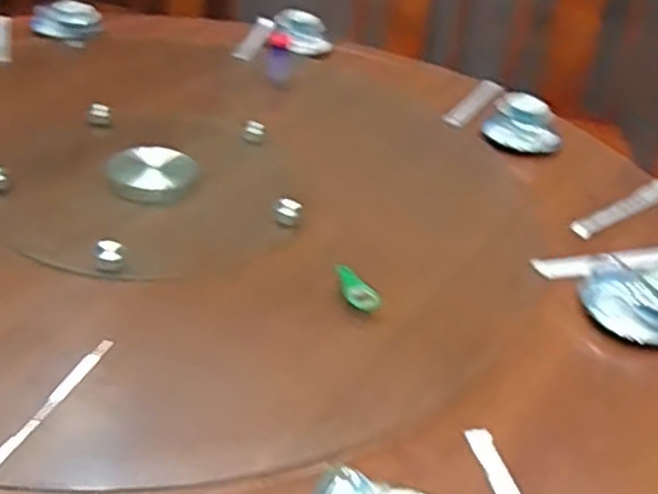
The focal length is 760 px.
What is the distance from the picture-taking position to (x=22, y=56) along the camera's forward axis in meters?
1.751

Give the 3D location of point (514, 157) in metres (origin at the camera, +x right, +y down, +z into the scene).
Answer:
(0.389, -0.187, 1.610)

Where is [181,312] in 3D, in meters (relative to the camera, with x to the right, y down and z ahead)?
(-0.205, 0.091, 1.059)

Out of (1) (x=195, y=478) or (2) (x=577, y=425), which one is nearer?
(1) (x=195, y=478)

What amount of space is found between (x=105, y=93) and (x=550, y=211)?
938 millimetres

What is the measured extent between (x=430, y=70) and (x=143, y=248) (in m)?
1.175

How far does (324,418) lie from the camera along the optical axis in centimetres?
92.9

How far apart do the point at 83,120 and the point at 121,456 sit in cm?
83.0

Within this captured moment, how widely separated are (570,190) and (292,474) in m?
0.901

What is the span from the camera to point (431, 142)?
1618mm

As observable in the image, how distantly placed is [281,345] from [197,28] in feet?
4.339

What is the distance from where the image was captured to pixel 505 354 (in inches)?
41.88

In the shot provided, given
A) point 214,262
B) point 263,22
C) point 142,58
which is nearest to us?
point 214,262

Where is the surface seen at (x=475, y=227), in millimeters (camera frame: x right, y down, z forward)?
(258, -34, 1353)

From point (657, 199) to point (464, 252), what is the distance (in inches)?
17.98

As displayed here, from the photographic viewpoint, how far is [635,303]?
1.110 m

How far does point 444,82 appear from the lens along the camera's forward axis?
199.4cm

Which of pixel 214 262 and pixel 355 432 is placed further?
pixel 214 262

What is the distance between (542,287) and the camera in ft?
3.983

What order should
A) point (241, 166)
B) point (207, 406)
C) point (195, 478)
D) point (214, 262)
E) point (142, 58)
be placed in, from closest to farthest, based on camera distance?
point (195, 478) → point (207, 406) → point (214, 262) → point (241, 166) → point (142, 58)

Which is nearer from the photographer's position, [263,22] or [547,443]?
[547,443]

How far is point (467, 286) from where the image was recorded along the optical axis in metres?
1.203

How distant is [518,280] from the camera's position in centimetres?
123.1
